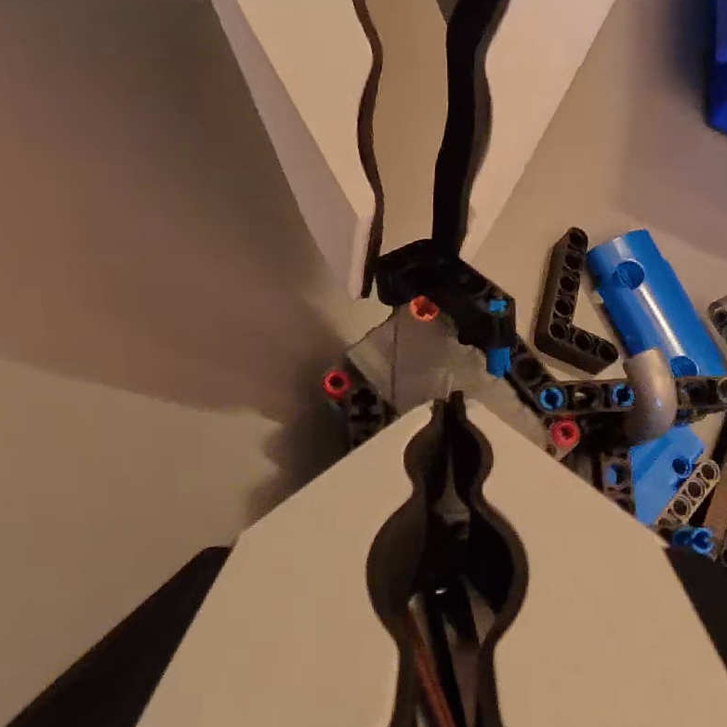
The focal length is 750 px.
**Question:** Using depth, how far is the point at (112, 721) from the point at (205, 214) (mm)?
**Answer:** 145mm.

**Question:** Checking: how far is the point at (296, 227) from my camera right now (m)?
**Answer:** 0.203m.

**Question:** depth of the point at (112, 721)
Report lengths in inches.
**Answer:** 2.8in.

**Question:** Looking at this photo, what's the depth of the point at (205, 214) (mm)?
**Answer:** 198mm.

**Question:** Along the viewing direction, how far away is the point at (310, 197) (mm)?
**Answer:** 147mm.

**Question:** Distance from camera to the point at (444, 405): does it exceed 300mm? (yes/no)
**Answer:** No.

